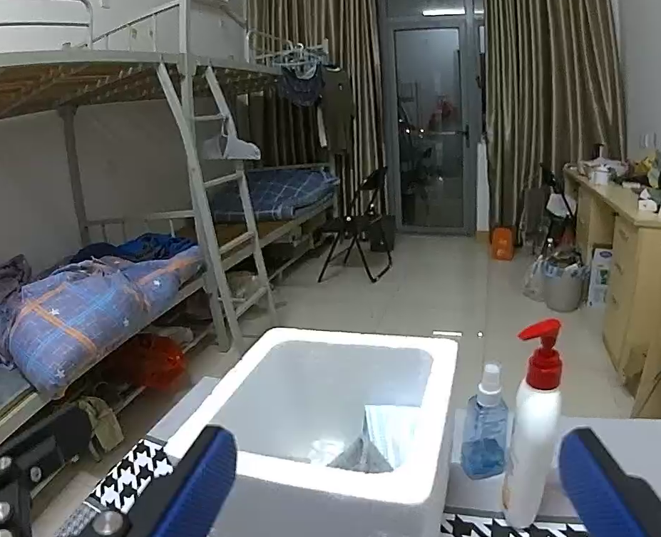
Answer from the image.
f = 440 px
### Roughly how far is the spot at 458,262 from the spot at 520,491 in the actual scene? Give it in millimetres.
~3071 mm

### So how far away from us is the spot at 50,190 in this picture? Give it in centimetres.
~214.5 cm

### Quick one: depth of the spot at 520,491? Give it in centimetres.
~30.7 cm

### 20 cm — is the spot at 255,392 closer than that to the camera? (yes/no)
No

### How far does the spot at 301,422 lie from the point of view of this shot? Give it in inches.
~15.7 in

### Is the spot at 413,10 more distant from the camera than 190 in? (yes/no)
No

